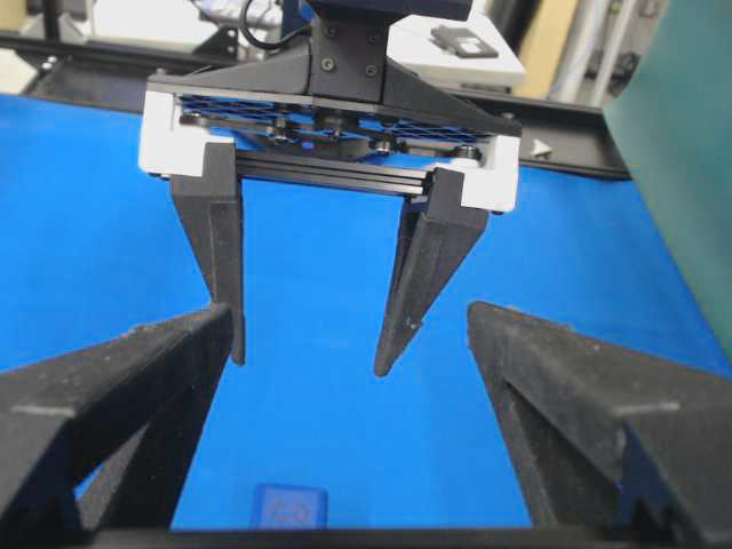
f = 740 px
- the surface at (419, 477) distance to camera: 0.477m
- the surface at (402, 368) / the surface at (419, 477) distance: 0.095m
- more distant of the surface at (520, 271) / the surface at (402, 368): The surface at (520, 271)
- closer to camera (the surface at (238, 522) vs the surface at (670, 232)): The surface at (238, 522)
